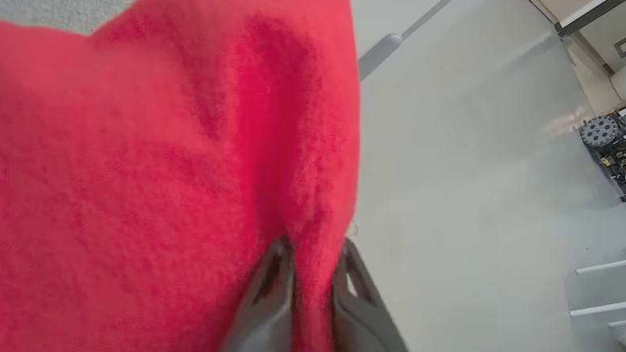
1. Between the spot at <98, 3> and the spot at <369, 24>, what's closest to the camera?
The spot at <98, 3>
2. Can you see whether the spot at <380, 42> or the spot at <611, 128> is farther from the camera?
The spot at <611, 128>
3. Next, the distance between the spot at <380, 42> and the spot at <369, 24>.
46 millimetres
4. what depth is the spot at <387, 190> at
1037 millimetres
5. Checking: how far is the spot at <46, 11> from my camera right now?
193 millimetres
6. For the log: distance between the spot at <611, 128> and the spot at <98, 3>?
3223 millimetres
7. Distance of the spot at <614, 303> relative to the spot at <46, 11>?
2298 millimetres
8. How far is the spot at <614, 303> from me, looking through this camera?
1791 millimetres
